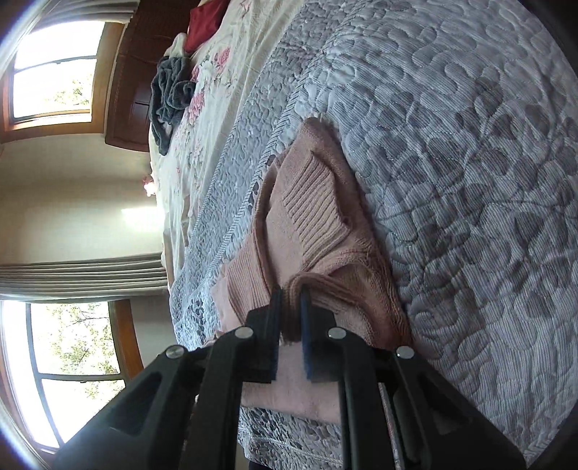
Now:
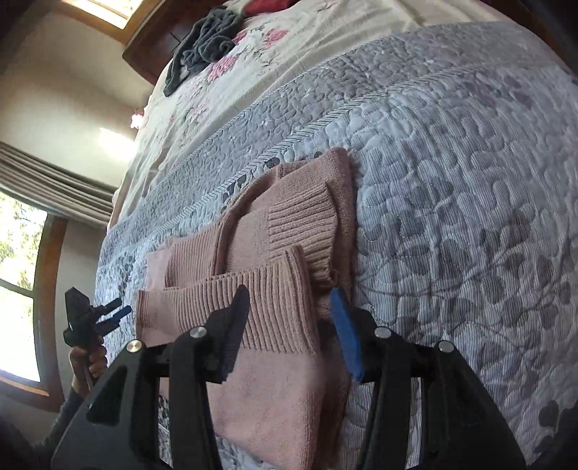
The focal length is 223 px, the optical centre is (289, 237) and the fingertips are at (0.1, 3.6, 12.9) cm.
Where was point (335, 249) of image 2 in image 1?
[340, 198]
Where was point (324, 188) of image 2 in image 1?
[311, 156]
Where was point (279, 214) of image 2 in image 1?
[290, 196]
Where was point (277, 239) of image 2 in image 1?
[298, 217]
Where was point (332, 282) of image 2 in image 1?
[347, 227]
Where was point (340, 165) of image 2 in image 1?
[315, 131]
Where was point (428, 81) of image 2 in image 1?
[349, 22]
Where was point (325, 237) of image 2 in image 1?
[328, 193]
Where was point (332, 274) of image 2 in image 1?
[345, 220]
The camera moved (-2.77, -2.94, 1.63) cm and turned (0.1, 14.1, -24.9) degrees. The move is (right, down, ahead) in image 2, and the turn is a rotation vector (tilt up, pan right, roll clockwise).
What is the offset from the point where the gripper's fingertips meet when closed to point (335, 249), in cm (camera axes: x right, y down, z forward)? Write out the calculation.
Match in image 1: (340, 198)
Lens distortion: small
Corrected for the turn = (340, 198) rotated by (-0.1, -14.1, 24.9) degrees = (297, 212)
Shift in x = 297 - 335 = -38 px
Pixels from centre = 297 - 289 = 8 px
Depth = (focal length × move right - pixels from centre × move ahead) / shift = (223 × (-2.77) - 8 × 1.63) / (-38) = (-617.71 - 13.04) / (-38) = -630.75 / (-38) = 16.6 cm
Right of the camera = (x - centre x) × depth / focal length = (335 - 289) × 16.6 / 223 = 3.4 cm
Down from the camera = (y - centre y) × depth / focal length = (249 - 237) × 16.6 / 223 = 0.9 cm
From the fingertips = (right, down, depth) - fingertips = (3.4, 0.9, 16.6) - (0.1, 3.6, 12.9) = (3.3, -2.7, 3.7) cm
Would the fingertips close on that exact spot? no
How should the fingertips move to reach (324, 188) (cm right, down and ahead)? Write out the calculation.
Match in image 1: (311, 156)
Lens distortion: too large to triangulate
Estimated depth ≈ 19.0 cm
Right of the camera = (x - centre x) × depth / focal length = (324 - 289) × 19.0 / 223 = 3.0 cm
Down from the camera = (y - centre y) × depth / focal length = (188 - 237) × 19.0 / 223 = -4.2 cm
From the fingertips = (right, down, depth) - fingertips = (3.0, -4.2, 19.0) - (0.1, 3.6, 12.9) = (2.9, -7.8, 6.1) cm
Would the fingertips close on that exact spot? no
